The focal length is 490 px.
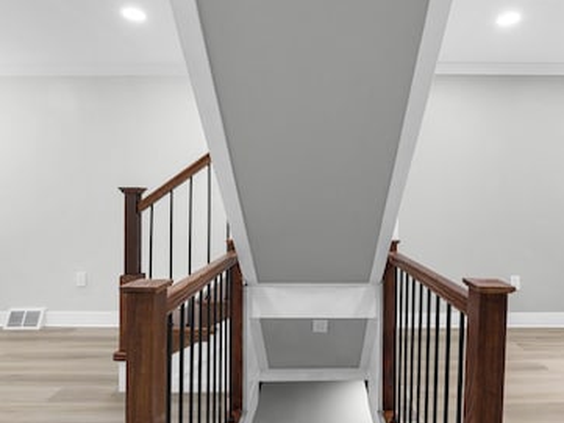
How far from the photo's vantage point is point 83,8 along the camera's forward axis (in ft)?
10.3

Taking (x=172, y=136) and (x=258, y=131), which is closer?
(x=258, y=131)

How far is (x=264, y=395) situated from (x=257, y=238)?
1468 mm

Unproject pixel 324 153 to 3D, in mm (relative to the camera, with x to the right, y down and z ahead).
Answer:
(157, -212, 1805)

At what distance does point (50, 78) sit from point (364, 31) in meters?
3.93

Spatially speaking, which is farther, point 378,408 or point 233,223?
point 378,408

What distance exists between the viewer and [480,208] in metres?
4.38

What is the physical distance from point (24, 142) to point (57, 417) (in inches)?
111

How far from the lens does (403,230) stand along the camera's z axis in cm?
438

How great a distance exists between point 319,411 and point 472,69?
316cm

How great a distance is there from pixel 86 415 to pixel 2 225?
261 cm

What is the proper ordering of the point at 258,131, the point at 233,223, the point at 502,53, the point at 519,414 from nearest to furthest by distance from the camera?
the point at 258,131
the point at 233,223
the point at 519,414
the point at 502,53

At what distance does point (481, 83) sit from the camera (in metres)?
4.37

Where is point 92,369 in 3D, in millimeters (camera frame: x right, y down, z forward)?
(-1281, 1074, 3363)

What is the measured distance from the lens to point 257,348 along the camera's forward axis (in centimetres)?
316

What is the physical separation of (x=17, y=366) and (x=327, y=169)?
2.83 m

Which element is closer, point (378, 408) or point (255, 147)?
point (255, 147)

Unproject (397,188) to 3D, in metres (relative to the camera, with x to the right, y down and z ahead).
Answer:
(0.46, -0.09, 1.93)

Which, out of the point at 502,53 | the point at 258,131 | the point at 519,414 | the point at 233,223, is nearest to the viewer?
the point at 258,131

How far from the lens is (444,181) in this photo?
4.38 m

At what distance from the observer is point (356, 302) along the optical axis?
2.62 metres

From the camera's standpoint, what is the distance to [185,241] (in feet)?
14.6

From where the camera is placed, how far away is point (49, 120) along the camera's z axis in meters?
4.53
